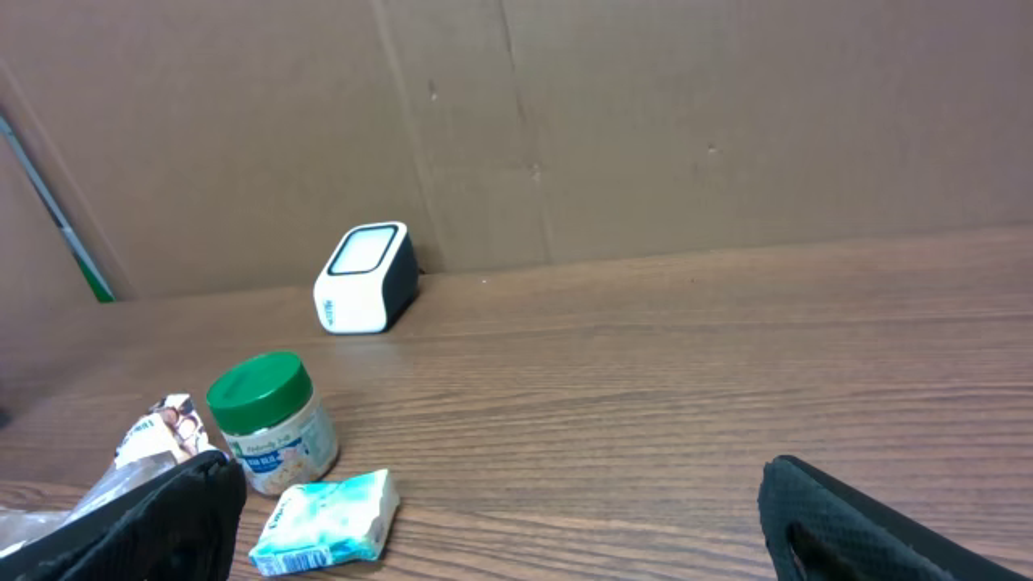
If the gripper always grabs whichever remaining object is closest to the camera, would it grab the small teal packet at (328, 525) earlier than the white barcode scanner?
yes
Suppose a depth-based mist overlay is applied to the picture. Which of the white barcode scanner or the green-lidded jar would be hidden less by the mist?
the green-lidded jar
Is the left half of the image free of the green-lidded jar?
no
